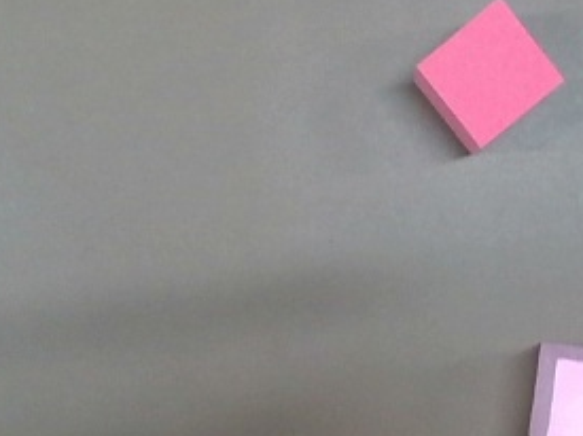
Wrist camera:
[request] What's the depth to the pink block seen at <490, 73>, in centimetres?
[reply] Somewhere near 45.5 centimetres.
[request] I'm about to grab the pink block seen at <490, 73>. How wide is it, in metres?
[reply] roughly 0.065 metres
